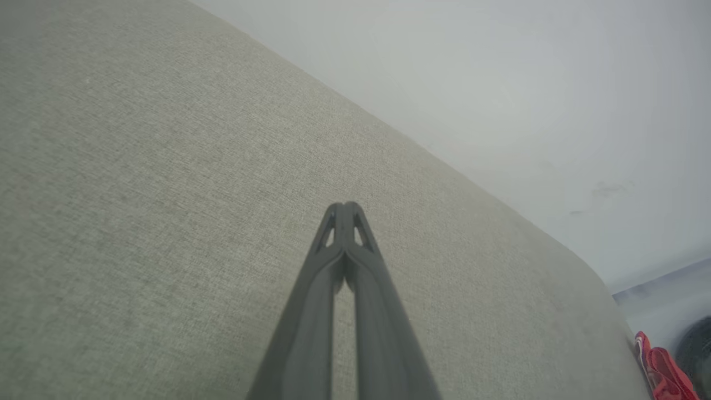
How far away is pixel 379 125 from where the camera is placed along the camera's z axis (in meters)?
0.426

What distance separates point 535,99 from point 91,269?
72.6cm

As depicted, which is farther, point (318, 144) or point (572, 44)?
point (572, 44)

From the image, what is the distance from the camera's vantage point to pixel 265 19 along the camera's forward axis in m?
0.555

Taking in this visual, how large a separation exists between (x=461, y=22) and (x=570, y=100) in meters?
0.293

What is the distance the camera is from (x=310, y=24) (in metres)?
0.549

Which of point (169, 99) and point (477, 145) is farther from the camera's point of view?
point (477, 145)

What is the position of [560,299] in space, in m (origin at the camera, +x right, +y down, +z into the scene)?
(0.288, 0.152, 0.367)

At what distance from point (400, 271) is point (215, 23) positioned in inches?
15.56

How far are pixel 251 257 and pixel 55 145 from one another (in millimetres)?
135

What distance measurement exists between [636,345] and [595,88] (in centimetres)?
48.8

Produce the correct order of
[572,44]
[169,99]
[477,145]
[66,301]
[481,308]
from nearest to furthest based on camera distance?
1. [66,301]
2. [169,99]
3. [481,308]
4. [572,44]
5. [477,145]

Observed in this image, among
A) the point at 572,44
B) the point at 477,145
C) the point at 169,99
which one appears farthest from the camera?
the point at 477,145

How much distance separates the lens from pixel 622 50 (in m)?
0.496

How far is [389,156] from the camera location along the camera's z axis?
1.199 ft

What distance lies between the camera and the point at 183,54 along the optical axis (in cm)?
27.6

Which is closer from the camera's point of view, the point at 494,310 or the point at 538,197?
the point at 494,310

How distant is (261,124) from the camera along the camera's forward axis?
0.871 feet

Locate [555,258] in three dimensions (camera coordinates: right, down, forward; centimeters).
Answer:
(34.0, 11.5, 45.0)

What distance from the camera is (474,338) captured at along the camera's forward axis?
0.238 m

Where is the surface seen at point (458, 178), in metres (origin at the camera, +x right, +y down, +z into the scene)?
(0.172, -0.020, 0.446)

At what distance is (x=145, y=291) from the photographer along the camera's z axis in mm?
139

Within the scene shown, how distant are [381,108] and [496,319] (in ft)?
1.630
